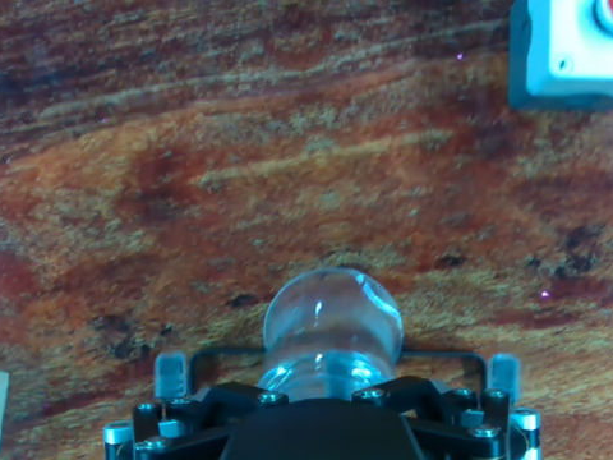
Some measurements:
Which has the larger depth value, the spot at (183, 364) or the spot at (400, 220)? Answer: the spot at (400, 220)
Estimate the distance that separates the spot at (411, 355) and the spot at (400, 220). [centimeters] Answer: 9.4 cm
How far is the spot at (554, 427) located from the spot at (460, 376)? [centimeters] Answer: 7.3 cm
